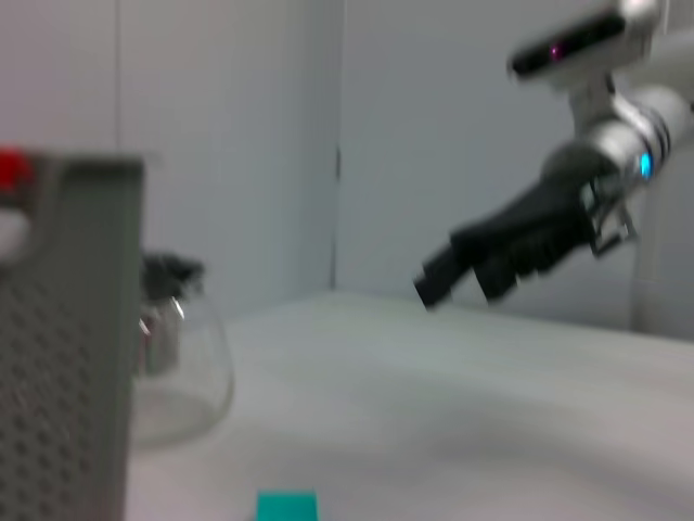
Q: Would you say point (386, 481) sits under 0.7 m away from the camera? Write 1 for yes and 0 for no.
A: 1
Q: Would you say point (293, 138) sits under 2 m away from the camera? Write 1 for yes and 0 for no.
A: 1
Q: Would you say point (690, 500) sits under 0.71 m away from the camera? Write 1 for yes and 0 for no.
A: 1
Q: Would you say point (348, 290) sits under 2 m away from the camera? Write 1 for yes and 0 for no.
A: 1
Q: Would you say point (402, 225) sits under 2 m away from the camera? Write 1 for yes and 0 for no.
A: 1
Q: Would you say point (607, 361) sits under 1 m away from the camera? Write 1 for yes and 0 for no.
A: 1
